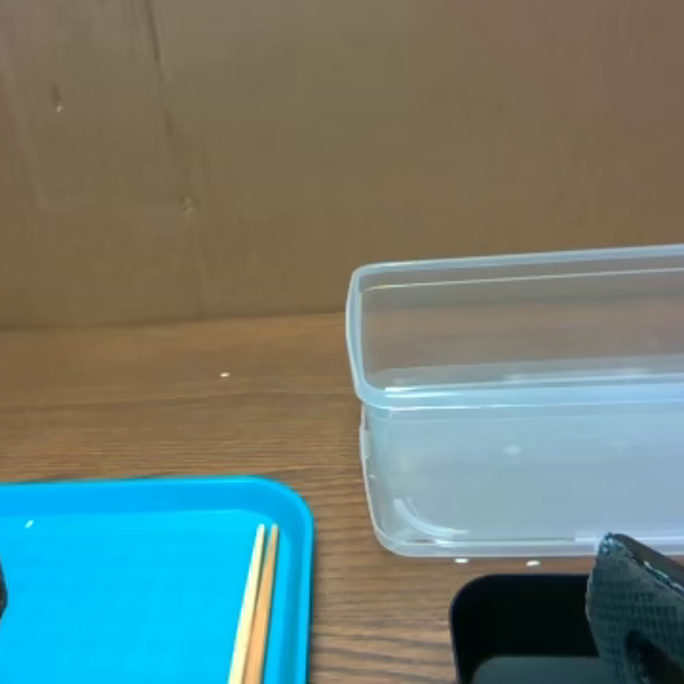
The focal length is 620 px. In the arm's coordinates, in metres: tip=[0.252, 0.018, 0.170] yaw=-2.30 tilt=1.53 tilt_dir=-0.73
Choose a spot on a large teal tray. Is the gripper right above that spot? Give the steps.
Large teal tray: at (122, 551)
Spot straight below the gripper: below the picture
Offset right in the picture ≈ -0.119 m
Offset up in the picture ≈ 0.194 m
Picture right, in the arm's axes = (cos(yaw), sin(yaw)) = (cos(-2.30), sin(-2.30)) = (-0.666, -0.746)
Picture up, in the arm's axes = (-sin(yaw), cos(yaw)) = (0.746, -0.666)
Move = offset right × picture right + offset up × picture up = -0.119 × (-0.666, -0.746) + 0.194 × (0.746, -0.666) = (0.224, -0.040) m
Goal = tip + move = (0.252, 0.018) + (0.224, -0.040) = (0.476, -0.022) m
Length of the move = √(0.224² + (-0.040)²) = 0.228 m
Lined up (within 0.02 m)? 0.228 ≥ 0.02, so no
